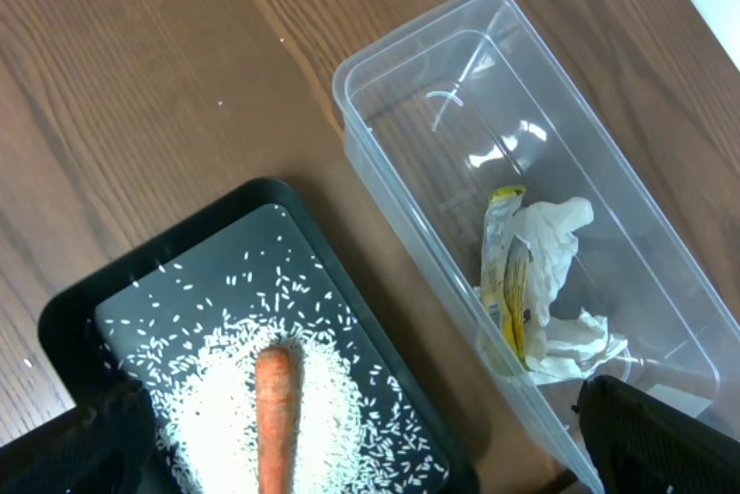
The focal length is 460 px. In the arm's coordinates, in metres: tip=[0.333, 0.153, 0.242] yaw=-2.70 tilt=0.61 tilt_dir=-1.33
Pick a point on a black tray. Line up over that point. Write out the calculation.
Black tray: at (94, 318)
Where the gripper would land: (313, 333)
Error right in the image ~ -0.157 m
Error up in the image ~ 0.010 m
Image right, in the arm's axes = (cos(yaw), sin(yaw)) = (cos(-2.70), sin(-2.70)) = (-0.904, -0.427)
Image up, in the arm's axes = (-sin(yaw), cos(yaw)) = (0.427, -0.904)
Move = error right * image right + error up * image up = -0.157 * (-0.904, -0.427) + 0.010 * (0.427, -0.904) = (0.146, 0.058) m
Target = tip + move = (0.333, 0.153) + (0.146, 0.058) = (0.479, 0.211) m
Distance to move = sqrt(0.146**2 + 0.058**2) = 0.157 m
Lined up to begin with (within 0.02 m)? 0.157 >= 0.02, so no
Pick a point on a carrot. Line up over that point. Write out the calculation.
Carrot: at (275, 424)
Where the gripper would land: (313, 333)
Error right in the image ~ -0.025 m
Error up in the image ~ -0.061 m
Image right, in the arm's axes = (cos(yaw), sin(yaw)) = (cos(-2.70), sin(-2.70)) = (-0.904, -0.427)
Image up, in the arm's axes = (-sin(yaw), cos(yaw)) = (0.427, -0.904)
Move = error right * image right + error up * image up = -0.025 * (-0.904, -0.427) + (-0.061) * (0.427, -0.904) = (-0.003, 0.066) m
Target = tip + move = (0.333, 0.153) + (-0.003, 0.066) = (0.330, 0.219) m
Distance to move = sqrt((-0.003)**2 + 0.066**2) = 0.066 m
Lined up to begin with (within 0.02 m)? 0.066 >= 0.02, so no
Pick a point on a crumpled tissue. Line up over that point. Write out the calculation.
Crumpled tissue: at (550, 269)
Where the gripper would land: (313, 333)
Error right in the image ~ 0.160 m
Error up in the image ~ 0.047 m
Image right, in the arm's axes = (cos(yaw), sin(yaw)) = (cos(-2.70), sin(-2.70)) = (-0.904, -0.427)
Image up, in the arm's axes = (-sin(yaw), cos(yaw)) = (0.427, -0.904)
Move = error right * image right + error up * image up = 0.160 * (-0.904, -0.427) + 0.047 * (0.427, -0.904) = (-0.125, -0.111) m
Target = tip + move = (0.333, 0.153) + (-0.125, -0.111) = (0.208, 0.042) m
Distance to move = sqrt((-0.125)**2 + (-0.111)**2) = 0.167 m
Lined up to begin with (within 0.02 m)? 0.167 >= 0.02, so no
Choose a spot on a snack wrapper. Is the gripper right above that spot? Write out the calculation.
Snack wrapper: at (508, 292)
Where the gripper would land: (313, 333)
Error right in the image ~ 0.123 m
Error up in the image ~ 0.031 m
Image right, in the arm's axes = (cos(yaw), sin(yaw)) = (cos(-2.70), sin(-2.70)) = (-0.904, -0.427)
Image up, in the arm's axes = (-sin(yaw), cos(yaw)) = (0.427, -0.904)
Move = error right * image right + error up * image up = 0.123 * (-0.904, -0.427) + 0.031 * (0.427, -0.904) = (-0.098, -0.081) m
Target = tip + move = (0.333, 0.153) + (-0.098, -0.081) = (0.235, 0.072) m
Distance to move = sqrt((-0.098)**2 + (-0.081)**2) = 0.127 m
Lined up (within 0.02 m)? 0.127 >= 0.02, so no
